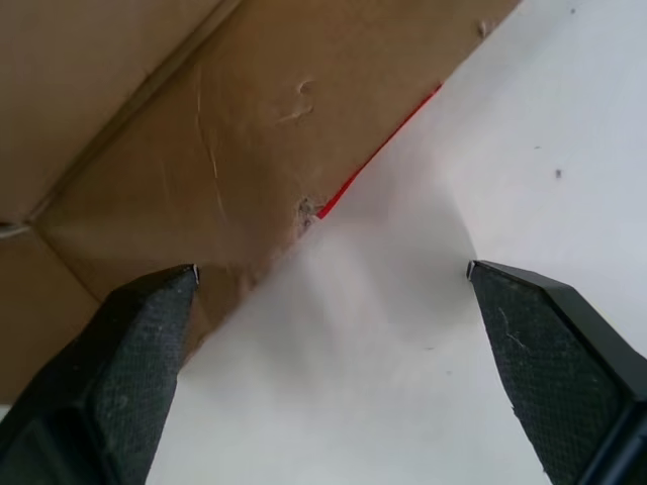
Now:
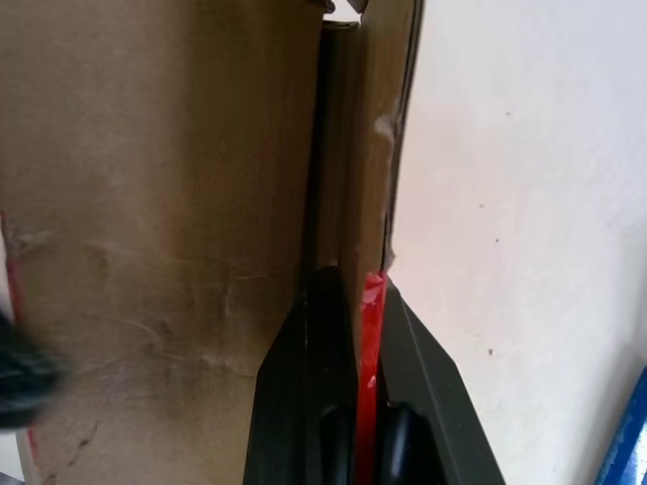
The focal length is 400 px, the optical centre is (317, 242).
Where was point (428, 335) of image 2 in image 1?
on the gripper
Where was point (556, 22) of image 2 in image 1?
out of view
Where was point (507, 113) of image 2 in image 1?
out of view
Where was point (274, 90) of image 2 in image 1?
out of view
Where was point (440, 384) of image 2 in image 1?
on the gripper
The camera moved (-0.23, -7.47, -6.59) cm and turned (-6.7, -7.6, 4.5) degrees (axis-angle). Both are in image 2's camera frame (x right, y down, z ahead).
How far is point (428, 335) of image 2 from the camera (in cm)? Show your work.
In image 1: it moves with the camera, so can't triangulate
Depth by eye: about 7.2 cm
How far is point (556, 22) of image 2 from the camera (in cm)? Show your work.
In image 1: out of view, so can't triangulate
Depth by eye: about 15.2 cm
